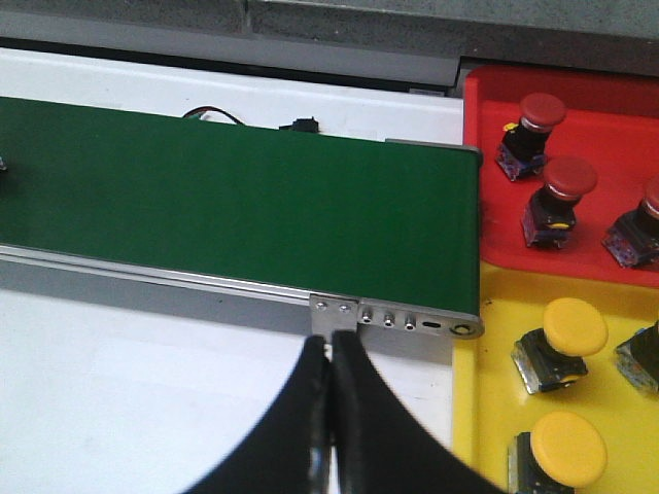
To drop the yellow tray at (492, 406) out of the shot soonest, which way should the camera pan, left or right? left
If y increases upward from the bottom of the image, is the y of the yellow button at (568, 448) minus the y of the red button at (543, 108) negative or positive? negative
